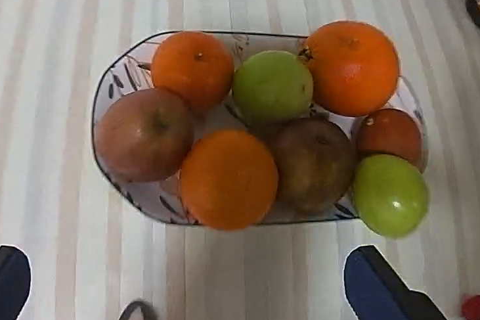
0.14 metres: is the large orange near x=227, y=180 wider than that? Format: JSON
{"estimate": false}

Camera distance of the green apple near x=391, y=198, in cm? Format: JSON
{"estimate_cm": 23.9}

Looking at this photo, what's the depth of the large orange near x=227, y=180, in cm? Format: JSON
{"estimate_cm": 23.9}

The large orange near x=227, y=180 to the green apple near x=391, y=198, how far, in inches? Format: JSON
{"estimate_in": 4.4}

